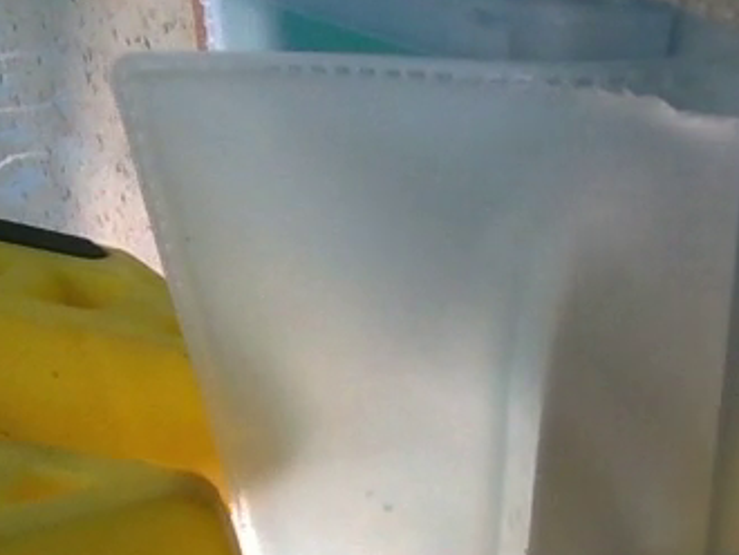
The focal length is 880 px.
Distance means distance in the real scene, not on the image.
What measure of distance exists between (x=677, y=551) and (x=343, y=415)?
0.117 ft

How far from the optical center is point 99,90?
8.07 inches

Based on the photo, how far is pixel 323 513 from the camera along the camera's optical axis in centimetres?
9.5

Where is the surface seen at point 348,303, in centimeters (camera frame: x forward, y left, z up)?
(8.3, 0.2, -0.2)

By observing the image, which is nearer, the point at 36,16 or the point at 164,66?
the point at 164,66

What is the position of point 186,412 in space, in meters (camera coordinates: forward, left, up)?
(0.101, 0.020, -0.015)

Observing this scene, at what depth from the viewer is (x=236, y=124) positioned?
0.079 meters

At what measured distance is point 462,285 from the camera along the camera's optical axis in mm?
79

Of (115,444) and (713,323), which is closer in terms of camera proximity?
(713,323)

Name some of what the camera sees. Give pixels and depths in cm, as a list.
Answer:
- pale sleeve (462,343): 8.1 cm

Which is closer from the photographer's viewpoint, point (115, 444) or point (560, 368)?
point (560, 368)

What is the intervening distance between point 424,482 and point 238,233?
0.031 meters

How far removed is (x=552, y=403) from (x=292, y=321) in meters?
0.026

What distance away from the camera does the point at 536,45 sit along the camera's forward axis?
0.076 meters

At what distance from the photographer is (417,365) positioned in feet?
0.275

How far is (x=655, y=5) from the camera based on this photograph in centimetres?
6.9

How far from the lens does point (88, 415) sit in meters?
0.103

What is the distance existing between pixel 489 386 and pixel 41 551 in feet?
0.128
